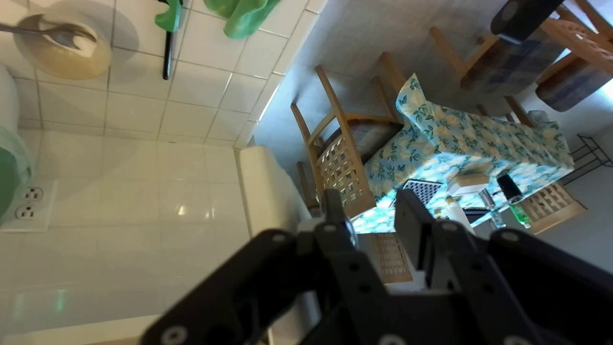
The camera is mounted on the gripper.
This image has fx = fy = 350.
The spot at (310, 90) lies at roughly 2.0m from the camera.
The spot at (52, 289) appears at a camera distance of 0.5m.
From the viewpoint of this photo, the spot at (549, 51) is 1.7m away.
